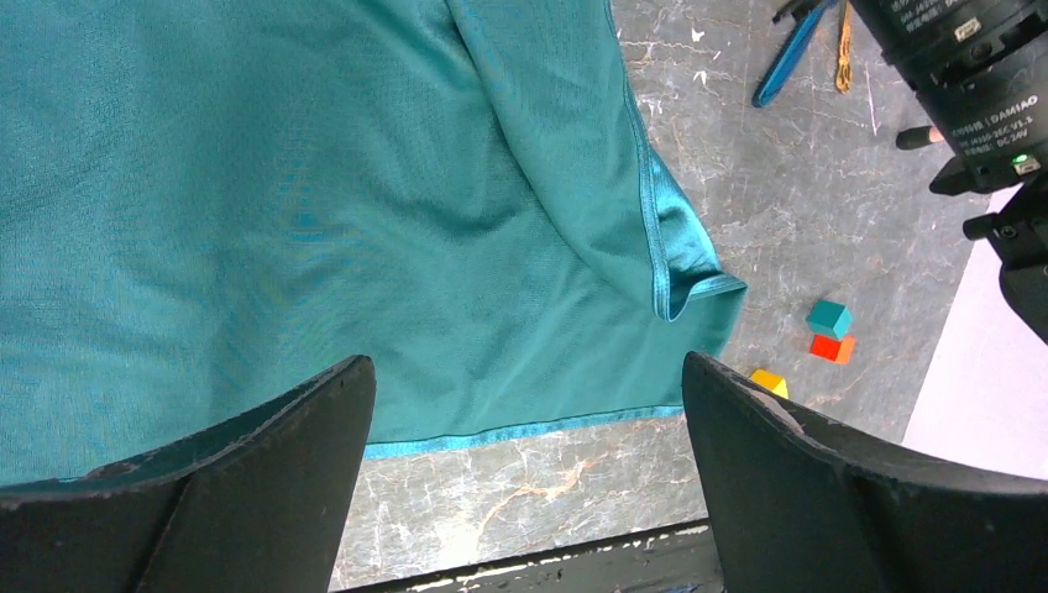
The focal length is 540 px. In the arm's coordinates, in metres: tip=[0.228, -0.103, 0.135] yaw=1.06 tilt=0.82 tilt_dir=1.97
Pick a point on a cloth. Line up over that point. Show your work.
Cloth: at (318, 182)
Spot straight below the gripper: (377, 279)
Error right in the picture ≈ -0.022 m
Error up in the picture ≈ 0.046 m
Picture right, in the arm's axes = (cos(yaw), sin(yaw)) = (cos(1.06), sin(1.06)) = (0.489, 0.872)
Picture up, in the arm's axes = (-sin(yaw), cos(yaw)) = (-0.872, 0.489)
Move = error right × picture right + error up × picture up = -0.022 × (0.489, 0.872) + 0.046 × (-0.872, 0.489) = (-0.051, 0.003) m
Goal = tip + move = (0.228, -0.103) + (-0.051, 0.003) = (0.177, -0.100) m
Length of the move = √((-0.051)² + 0.003²) = 0.051 m
Already lined up (within 0.02 m)? 0.051 ≥ 0.02, so no
